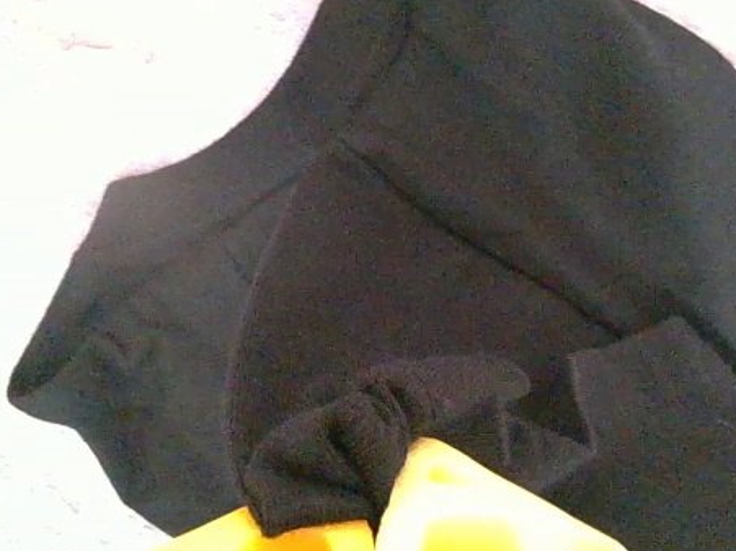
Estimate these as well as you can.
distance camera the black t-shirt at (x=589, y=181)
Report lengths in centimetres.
Approximately 22.2 cm

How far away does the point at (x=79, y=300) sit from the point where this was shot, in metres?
Approximately 0.230 m

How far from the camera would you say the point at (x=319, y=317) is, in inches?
Approximately 8.6 in

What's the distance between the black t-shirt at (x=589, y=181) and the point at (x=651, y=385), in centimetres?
Approximately 7.3 cm

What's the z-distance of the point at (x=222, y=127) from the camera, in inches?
Approximately 9.2 in

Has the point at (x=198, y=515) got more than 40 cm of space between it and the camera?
No

